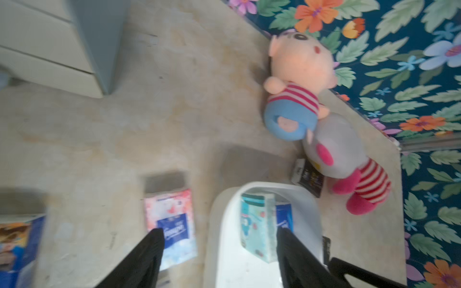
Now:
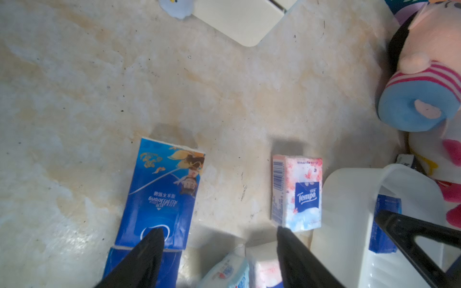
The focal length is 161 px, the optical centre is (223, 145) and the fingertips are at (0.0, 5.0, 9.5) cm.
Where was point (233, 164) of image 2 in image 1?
[95, 214]
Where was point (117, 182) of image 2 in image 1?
out of view
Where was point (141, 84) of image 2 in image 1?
out of view
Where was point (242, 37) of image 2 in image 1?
[87, 92]
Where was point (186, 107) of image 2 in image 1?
[25, 170]
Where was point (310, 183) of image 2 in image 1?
[175, 217]
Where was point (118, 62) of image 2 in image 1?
out of view
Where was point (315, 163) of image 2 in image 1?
[180, 196]
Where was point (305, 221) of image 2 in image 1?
[174, 255]
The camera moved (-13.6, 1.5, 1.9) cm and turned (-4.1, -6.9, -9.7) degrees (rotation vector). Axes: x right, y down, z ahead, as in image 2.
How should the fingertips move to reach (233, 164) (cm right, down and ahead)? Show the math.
Match in image 1: (95, 214)
Lens distortion: small
With the camera's turn undone = (95, 214) rotated by (4.1, 6.9, 9.7) degrees = (119, 177)
Shift in x = 119 - 233 = -114 px
Pixels from centre = 119 - 223 = -104 px
Depth = (focal length × move right - pixels from centre × move ahead) / shift = (161 × (-13.6) - (-104) × 1.9) / (-114) = (-2189.6 - (-197.6)) / (-114) = -1992 / (-114) = 17.5 cm
Right of the camera = (x - centre x) × depth / focal length = (233 - 223) × 17.5 / 161 = 1.1 cm
Down from the camera = (y - centre y) × depth / focal length = (164 - 145) × 17.5 / 161 = 2.1 cm
From the fingertips = (right, down, depth) - fingertips = (1.1, 2.1, 17.5) - (0.0, 5.0, 9.5) = (1.1, -2.9, 8.0) cm
If I closed now, would that point be between the fingertips? no
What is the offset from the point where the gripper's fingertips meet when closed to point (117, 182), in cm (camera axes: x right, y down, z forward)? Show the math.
Match in image 1: out of view, so can't triangulate
Depth by eye ≈ 13.7 cm
Right of the camera ≈ -9.1 cm
Down from the camera ≈ 3.0 cm
From the fingertips = (right, down, depth) - fingertips = (-9.1, 3.0, 13.7) - (0.0, 5.0, 9.5) = (-9.1, -2.0, 4.2) cm
If I closed now, would that point be between the fingertips? no
